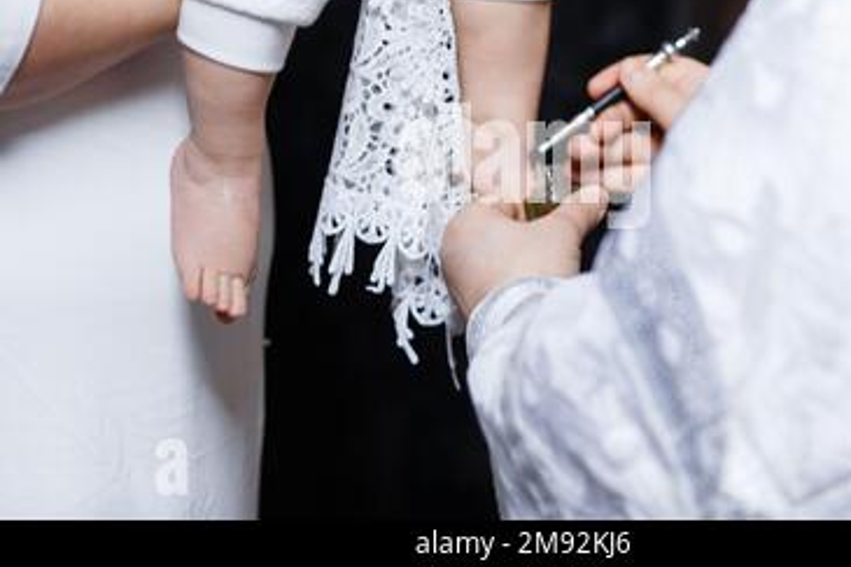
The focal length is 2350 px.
[request] Depth to the white cuff at pixel column 234, row 36, please.
[reply] 1.49 m
[request] From the image, estimate how long the white cuff at pixel column 234, row 36 really is.
[reply] 0.07 m
